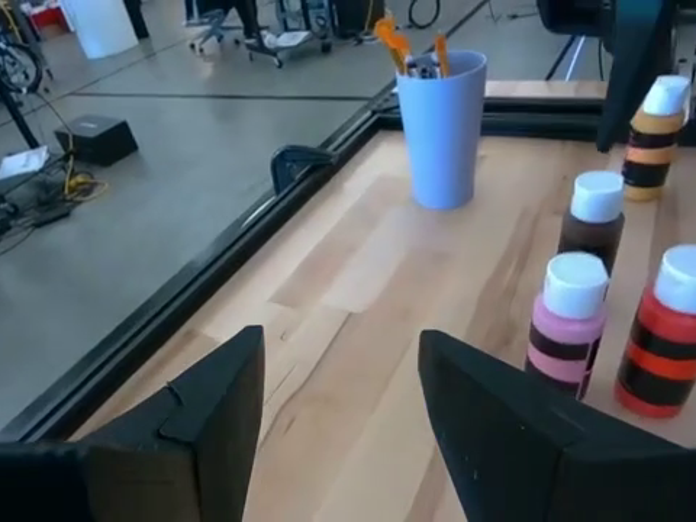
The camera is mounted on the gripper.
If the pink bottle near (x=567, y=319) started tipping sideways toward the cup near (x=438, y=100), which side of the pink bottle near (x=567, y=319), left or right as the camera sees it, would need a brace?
left
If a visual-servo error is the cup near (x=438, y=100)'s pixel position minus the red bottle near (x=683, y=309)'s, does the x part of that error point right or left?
left
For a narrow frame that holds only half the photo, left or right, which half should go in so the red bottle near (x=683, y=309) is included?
right
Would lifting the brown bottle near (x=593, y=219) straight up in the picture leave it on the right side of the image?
yes
